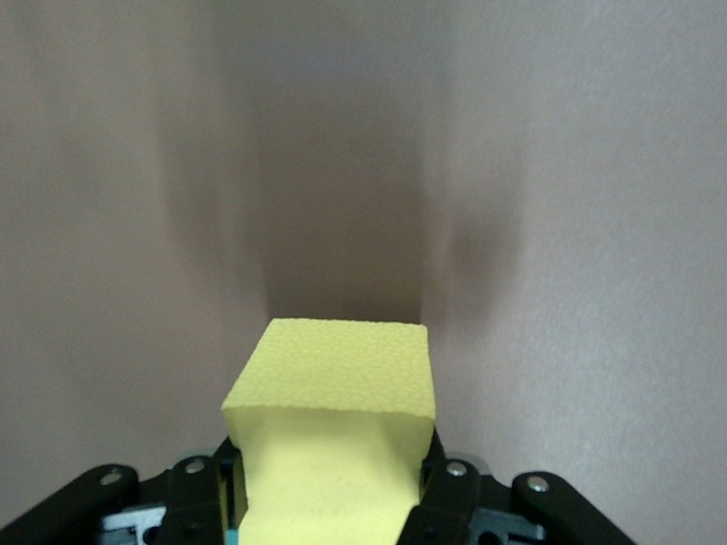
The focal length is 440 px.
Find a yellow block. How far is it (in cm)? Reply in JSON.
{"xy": [329, 405], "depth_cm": 11.8}
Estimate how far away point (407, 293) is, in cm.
17.9
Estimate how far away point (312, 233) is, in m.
0.182
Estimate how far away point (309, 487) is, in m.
0.125
